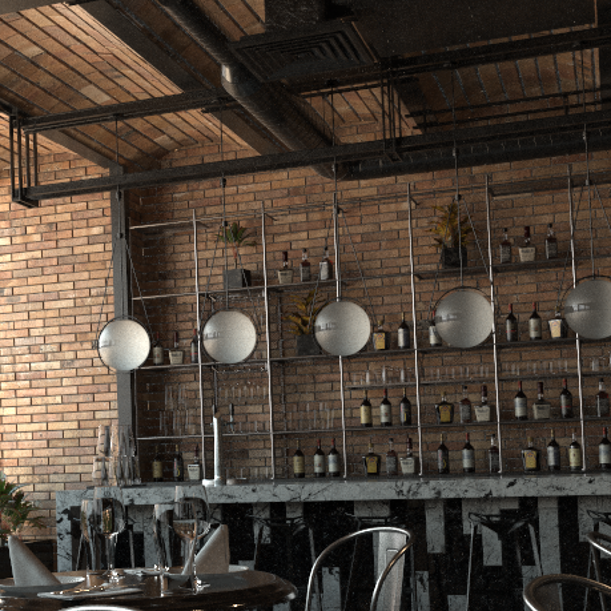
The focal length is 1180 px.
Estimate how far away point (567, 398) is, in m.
8.46
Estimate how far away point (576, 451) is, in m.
8.43
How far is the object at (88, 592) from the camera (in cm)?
278.7
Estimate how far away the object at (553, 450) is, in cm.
853.2
